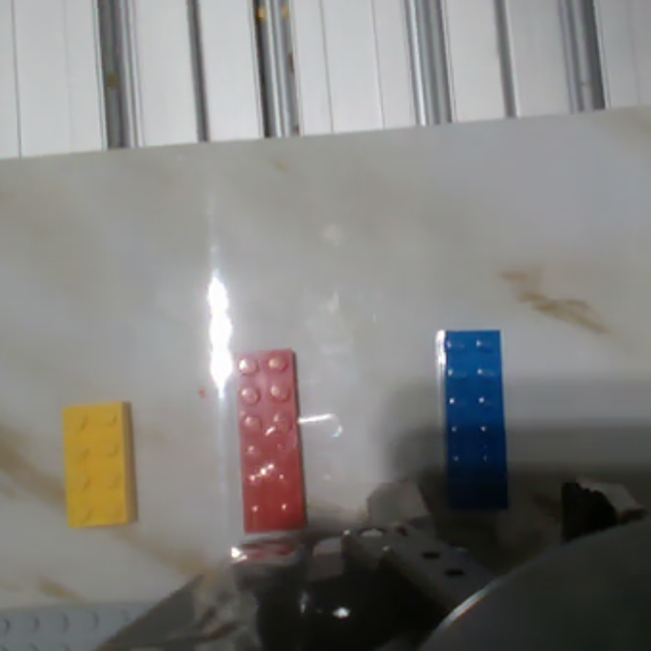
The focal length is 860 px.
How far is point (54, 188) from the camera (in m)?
0.249
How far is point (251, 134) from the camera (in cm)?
25.3
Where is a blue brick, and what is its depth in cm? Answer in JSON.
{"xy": [473, 399], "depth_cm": 23.5}
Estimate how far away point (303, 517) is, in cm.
23.6
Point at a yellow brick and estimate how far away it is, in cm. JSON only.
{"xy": [98, 452], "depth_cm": 23.3}
